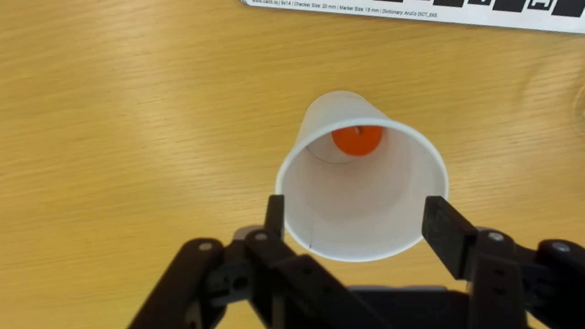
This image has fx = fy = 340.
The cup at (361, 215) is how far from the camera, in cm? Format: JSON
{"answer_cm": 22.5}

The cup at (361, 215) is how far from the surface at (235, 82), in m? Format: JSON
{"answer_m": 0.136}

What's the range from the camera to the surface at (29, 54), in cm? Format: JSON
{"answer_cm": 24.9}

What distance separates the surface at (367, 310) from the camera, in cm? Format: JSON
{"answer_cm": 7.7}

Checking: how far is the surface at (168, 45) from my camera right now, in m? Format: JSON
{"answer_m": 0.243}

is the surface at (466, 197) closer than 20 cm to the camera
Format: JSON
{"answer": false}

